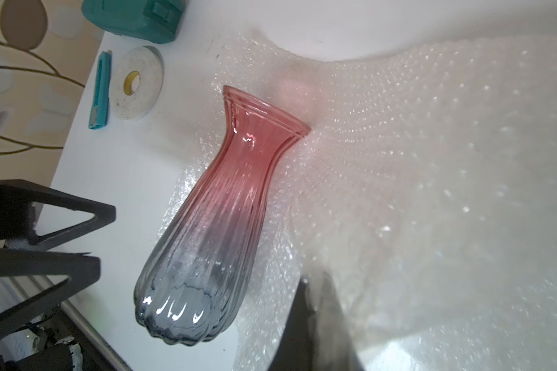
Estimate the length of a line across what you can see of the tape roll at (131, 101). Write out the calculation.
Real size ≈ 12.3 cm
Edge pixels: (120, 118), (151, 50)
Size in pixels = √((151 − 120)² + (118 − 50)²) = 75 px
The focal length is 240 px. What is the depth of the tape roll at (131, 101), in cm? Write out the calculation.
Depth = focal length × real size / size in pixels = 240 × 12.3 / 75 = 39.4 cm
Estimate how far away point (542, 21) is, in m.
0.22
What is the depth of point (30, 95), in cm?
48.2
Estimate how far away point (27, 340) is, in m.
0.40
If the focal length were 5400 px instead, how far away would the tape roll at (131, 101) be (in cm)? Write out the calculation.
Depth = focal length × real size / size in pixels = 5400 × 12.3 / 75 = 885.6 cm
